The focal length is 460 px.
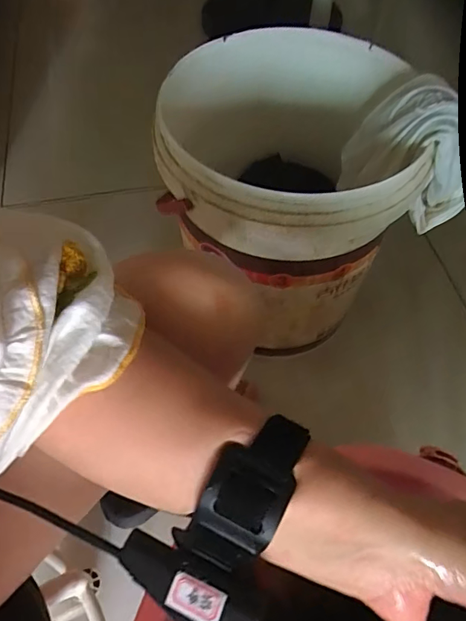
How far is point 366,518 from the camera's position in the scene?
203mm

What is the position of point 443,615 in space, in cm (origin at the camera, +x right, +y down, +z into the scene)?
(9.7, 14.0, 21.3)

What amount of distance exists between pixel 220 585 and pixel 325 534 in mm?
51

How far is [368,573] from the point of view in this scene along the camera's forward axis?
0.664ft

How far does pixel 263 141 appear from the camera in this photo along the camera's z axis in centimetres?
68.5

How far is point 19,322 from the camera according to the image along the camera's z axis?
0.20 meters

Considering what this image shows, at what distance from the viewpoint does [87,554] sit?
0.55m

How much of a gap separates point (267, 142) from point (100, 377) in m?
0.57

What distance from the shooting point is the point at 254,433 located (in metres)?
0.21

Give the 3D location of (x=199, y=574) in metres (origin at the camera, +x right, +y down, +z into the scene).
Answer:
(-0.015, 0.117, 0.205)

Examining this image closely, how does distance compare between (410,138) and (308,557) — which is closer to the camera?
(308,557)

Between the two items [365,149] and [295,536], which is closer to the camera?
[295,536]

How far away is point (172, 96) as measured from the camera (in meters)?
0.56

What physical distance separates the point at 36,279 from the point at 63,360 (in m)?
0.04

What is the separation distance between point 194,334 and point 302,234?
21.5 centimetres

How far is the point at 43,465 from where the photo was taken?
285mm

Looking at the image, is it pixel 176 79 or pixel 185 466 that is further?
pixel 176 79

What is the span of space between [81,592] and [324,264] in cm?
44.0

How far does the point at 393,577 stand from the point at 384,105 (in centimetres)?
49.4

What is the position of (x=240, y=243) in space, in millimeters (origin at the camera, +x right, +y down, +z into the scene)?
(8, -72, 500)

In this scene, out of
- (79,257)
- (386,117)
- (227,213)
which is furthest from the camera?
(386,117)

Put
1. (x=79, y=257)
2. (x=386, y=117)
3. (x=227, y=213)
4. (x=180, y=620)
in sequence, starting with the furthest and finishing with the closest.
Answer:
(x=386, y=117) > (x=227, y=213) > (x=79, y=257) > (x=180, y=620)

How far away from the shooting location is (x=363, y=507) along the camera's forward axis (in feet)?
0.67
